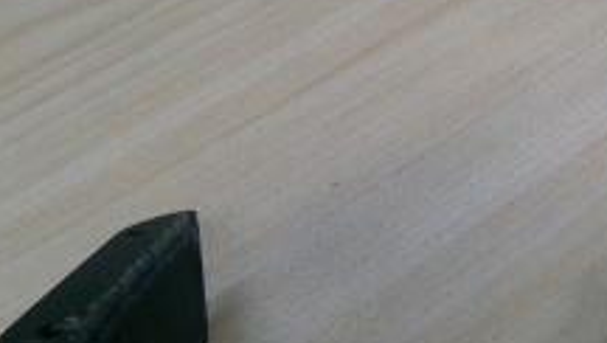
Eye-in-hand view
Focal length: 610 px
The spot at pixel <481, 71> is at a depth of 12.9 centimetres.
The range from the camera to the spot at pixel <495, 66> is 12.9 centimetres.
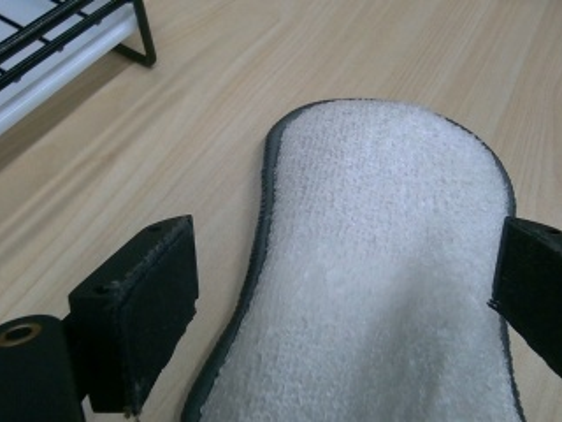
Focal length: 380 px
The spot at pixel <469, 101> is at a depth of 18.3 centimetres.
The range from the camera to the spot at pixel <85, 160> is 15.4 centimetres.
